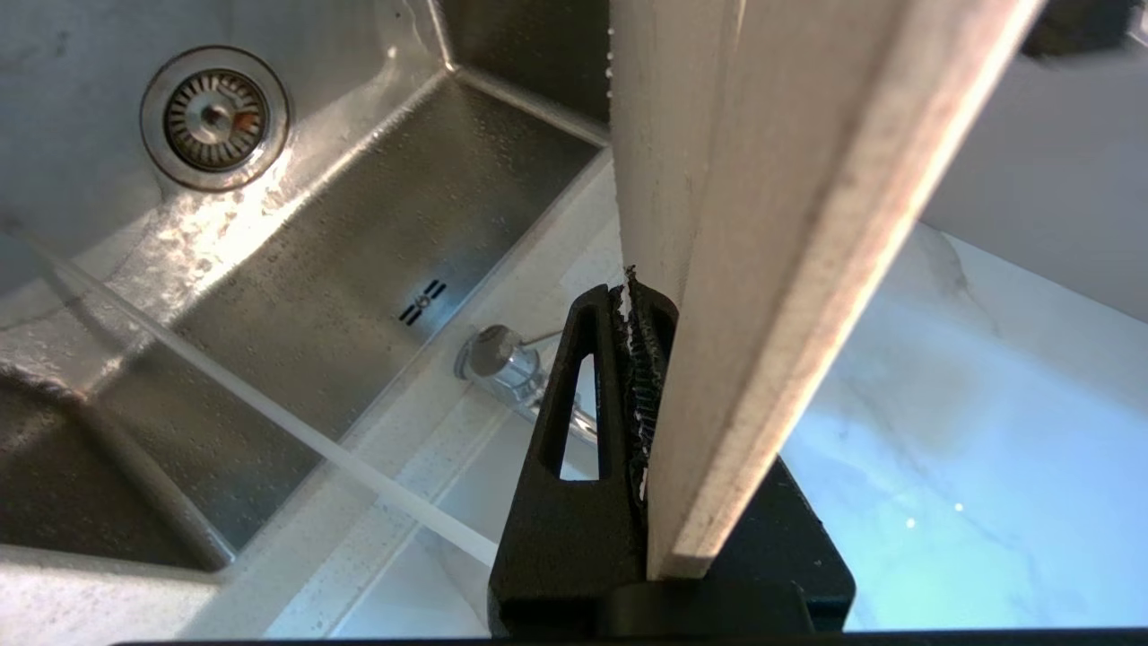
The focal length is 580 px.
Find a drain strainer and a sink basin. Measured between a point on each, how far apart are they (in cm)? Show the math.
Drain strainer: at (213, 113), depth ≈ 45.8 cm
Sink basin: at (308, 270), depth ≈ 52.9 cm
Offset across the image ≈ 12.7 cm
Depth offset = 52.9 - 45.8 = 7.1 cm
Total distance = √(offset across the image² + depth offset²) = √(12.7² + 7.1²) = 14.5 cm
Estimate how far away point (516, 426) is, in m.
0.538
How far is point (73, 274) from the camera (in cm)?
42.9
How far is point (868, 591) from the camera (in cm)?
47.5
